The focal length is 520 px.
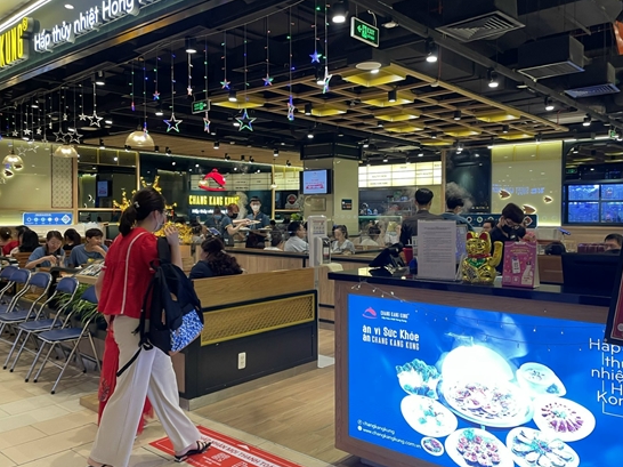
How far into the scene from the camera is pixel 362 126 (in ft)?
34.3

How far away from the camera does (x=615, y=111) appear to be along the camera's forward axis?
939cm

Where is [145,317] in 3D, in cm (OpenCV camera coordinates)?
(-95, 48, 298)

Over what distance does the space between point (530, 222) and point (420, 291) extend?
8524 millimetres

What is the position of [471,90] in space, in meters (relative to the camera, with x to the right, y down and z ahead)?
(2.43, -2.17, 7.78)

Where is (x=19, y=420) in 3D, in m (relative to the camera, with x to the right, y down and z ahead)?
(-2.26, 1.45, 4.02)

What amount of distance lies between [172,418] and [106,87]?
280 inches

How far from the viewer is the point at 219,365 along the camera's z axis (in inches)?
171

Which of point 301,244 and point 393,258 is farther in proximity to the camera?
point 301,244

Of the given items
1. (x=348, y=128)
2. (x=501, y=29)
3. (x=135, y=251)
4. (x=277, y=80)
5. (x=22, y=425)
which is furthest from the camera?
(x=348, y=128)

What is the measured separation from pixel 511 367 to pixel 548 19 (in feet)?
17.7

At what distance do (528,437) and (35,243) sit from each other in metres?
7.97

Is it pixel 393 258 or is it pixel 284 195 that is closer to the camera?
pixel 393 258

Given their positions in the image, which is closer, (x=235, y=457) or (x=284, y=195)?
(x=235, y=457)

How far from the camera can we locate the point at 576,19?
617cm

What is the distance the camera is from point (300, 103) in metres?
8.51

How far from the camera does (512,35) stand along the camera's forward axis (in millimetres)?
7016

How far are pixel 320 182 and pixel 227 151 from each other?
5442 millimetres

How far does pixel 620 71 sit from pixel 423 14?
4.55 meters

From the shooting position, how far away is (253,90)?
23.9 feet

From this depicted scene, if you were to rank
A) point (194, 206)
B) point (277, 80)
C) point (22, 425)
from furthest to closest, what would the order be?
1. point (194, 206)
2. point (277, 80)
3. point (22, 425)

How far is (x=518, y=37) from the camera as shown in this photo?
7012 millimetres

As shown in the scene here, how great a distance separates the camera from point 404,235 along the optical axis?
4.66m
